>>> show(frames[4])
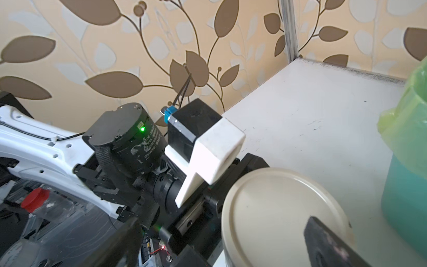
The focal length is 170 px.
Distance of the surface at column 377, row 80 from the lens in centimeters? 49.3 cm or so.
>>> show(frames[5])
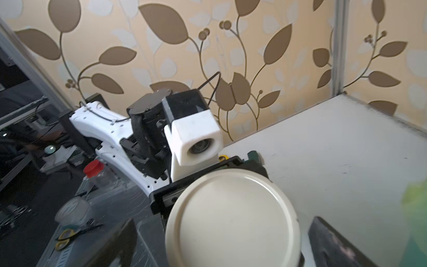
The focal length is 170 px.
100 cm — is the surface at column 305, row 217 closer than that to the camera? yes
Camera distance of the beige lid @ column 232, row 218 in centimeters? About 10.8 cm.
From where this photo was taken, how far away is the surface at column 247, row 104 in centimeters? It's about 74.7 cm away.
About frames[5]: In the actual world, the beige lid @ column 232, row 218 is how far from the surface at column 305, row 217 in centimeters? Around 42.6 cm.
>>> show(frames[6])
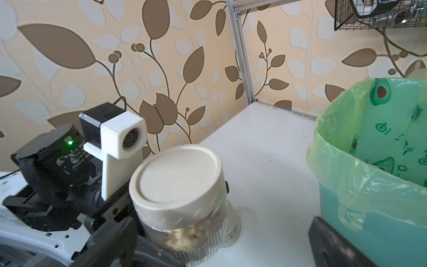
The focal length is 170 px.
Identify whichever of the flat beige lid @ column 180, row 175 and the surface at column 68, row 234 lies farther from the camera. The surface at column 68, row 234, I'd say.
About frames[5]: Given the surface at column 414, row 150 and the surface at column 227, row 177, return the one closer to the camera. That would be the surface at column 227, row 177.
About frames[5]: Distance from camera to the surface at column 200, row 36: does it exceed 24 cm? yes
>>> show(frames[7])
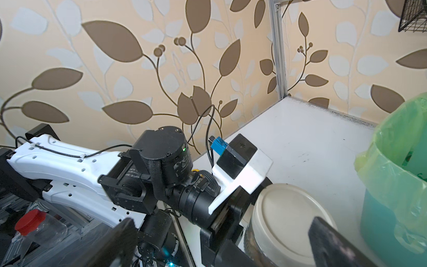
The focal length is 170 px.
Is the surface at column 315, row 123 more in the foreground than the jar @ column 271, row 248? no
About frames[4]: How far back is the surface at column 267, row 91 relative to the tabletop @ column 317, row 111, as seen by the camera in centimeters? 16.8 cm more distance.
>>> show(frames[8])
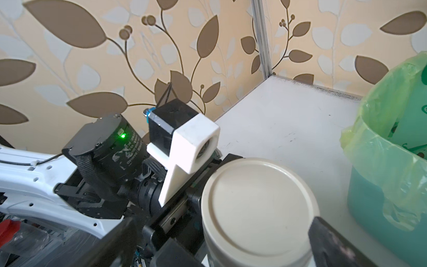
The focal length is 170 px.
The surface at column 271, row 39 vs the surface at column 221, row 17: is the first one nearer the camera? no
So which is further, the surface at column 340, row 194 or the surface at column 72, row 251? The surface at column 72, row 251 lies farther out.
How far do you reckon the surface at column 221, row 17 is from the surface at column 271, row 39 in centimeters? I get 25.1 cm.
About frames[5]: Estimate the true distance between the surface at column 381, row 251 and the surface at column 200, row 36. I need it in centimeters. Best guess: 69.8 cm.
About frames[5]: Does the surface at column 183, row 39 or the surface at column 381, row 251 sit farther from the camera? It's the surface at column 183, row 39.
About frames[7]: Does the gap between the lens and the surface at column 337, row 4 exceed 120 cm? no
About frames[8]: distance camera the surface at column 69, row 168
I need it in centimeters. Its depth is about 25.2 cm.
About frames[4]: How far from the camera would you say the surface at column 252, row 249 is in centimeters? The depth is 10.1 cm.
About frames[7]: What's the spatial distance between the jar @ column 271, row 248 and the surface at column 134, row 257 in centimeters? Straight line: 47.7 cm.
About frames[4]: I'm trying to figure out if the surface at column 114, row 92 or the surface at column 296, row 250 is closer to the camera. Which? The surface at column 296, row 250, by the look of it.
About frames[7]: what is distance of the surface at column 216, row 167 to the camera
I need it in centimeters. I'd say 19.1 cm.
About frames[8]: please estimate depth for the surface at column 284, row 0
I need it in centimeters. 62.1 cm, roughly.
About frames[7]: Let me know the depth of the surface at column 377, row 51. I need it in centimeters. 50.5 cm.
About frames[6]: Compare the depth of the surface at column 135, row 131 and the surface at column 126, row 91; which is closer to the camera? It's the surface at column 135, row 131.
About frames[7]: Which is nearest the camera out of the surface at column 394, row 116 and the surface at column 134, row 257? The surface at column 394, row 116, it seems.
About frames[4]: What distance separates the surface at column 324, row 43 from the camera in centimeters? Estimated at 64.0 cm.
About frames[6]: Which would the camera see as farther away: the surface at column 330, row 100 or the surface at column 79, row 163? The surface at column 330, row 100 lies farther out.
